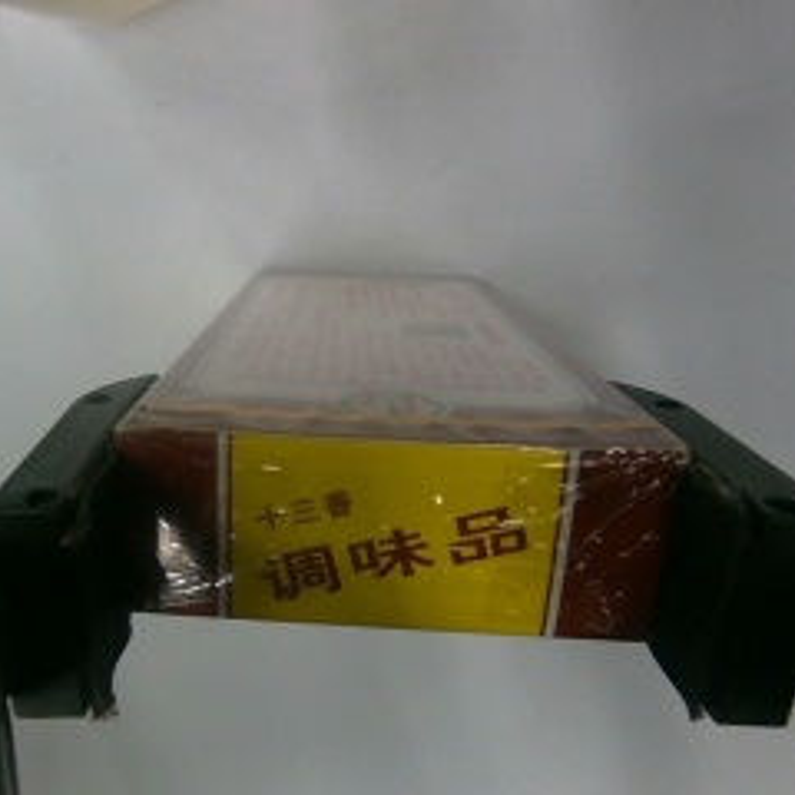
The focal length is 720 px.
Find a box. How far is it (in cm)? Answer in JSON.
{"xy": [402, 472], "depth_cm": 7.3}
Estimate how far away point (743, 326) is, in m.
0.186
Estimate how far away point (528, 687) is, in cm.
22.6
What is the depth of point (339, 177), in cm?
18.4
